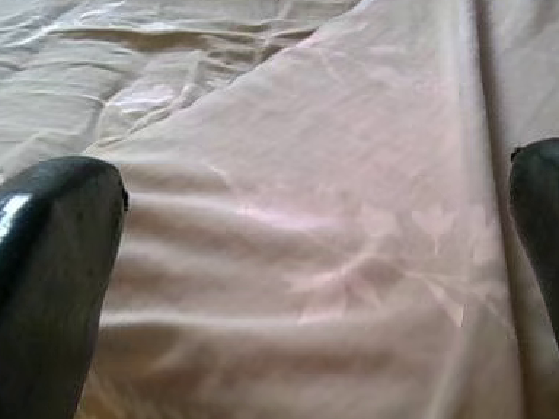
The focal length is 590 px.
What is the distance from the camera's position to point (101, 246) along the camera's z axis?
0.303 ft

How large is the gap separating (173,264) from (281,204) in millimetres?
68

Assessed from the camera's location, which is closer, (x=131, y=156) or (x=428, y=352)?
(x=428, y=352)

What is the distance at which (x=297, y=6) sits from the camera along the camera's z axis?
0.760 m

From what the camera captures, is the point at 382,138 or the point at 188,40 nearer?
the point at 382,138

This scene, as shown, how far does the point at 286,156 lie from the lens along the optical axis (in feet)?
1.201

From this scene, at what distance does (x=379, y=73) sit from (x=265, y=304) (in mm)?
238

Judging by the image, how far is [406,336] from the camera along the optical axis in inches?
9.28

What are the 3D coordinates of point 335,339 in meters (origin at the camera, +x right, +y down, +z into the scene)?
(0.023, 0.055, 0.241)

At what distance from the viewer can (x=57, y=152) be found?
0.577 m

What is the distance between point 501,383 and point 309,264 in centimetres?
10.9

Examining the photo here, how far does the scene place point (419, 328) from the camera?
9.37 inches

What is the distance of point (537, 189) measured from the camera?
88 mm

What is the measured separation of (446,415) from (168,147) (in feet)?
0.831

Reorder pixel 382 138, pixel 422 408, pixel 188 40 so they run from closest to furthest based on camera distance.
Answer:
1. pixel 422 408
2. pixel 382 138
3. pixel 188 40

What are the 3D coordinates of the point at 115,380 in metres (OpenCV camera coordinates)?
(-0.079, 0.083, 0.284)

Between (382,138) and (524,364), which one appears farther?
(382,138)

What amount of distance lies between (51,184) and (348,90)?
0.362 metres

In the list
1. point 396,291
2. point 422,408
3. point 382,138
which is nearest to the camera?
point 422,408

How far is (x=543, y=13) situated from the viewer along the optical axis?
470 mm

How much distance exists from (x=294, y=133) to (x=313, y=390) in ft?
0.658

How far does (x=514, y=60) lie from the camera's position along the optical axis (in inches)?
16.53

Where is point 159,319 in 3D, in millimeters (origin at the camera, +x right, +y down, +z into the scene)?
(-56, 52, 277)
